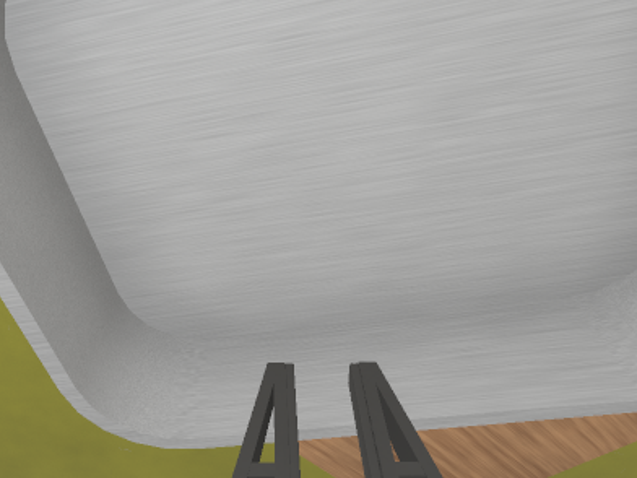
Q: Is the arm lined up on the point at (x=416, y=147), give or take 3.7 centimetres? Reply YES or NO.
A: NO.
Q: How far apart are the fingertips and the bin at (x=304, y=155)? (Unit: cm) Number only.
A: 11.1
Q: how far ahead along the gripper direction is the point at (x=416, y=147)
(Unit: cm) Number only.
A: 11.0
